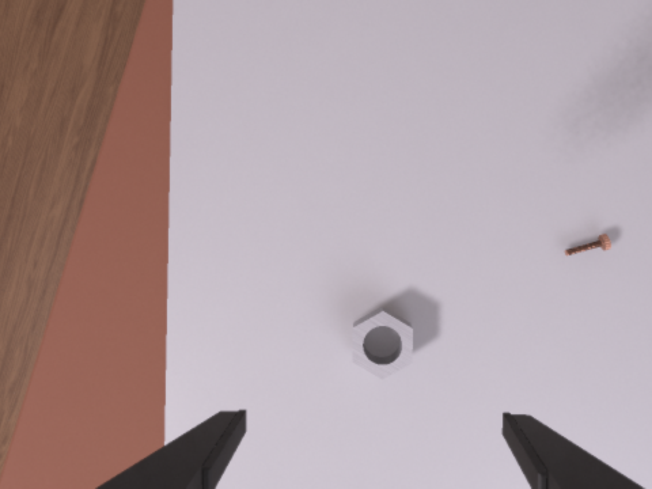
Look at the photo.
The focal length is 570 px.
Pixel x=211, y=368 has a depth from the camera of 263 mm.
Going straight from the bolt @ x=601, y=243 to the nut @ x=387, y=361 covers 106 mm.
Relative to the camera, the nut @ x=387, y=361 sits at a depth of 246 mm.
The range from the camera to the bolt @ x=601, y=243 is 242 mm.
